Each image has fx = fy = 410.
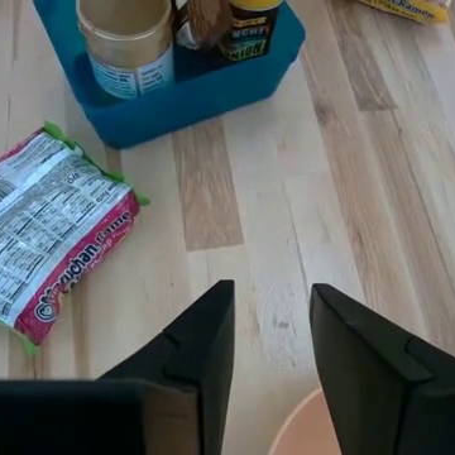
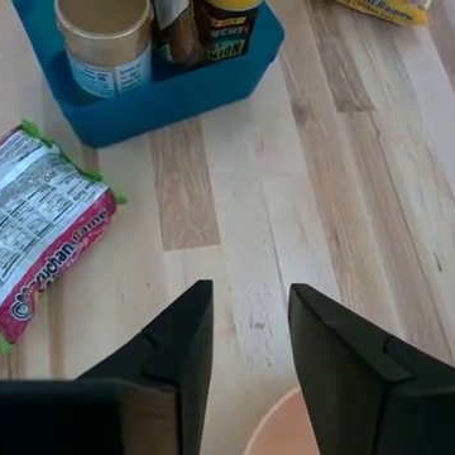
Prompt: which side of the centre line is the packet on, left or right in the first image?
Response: left

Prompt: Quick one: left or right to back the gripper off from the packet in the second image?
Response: right

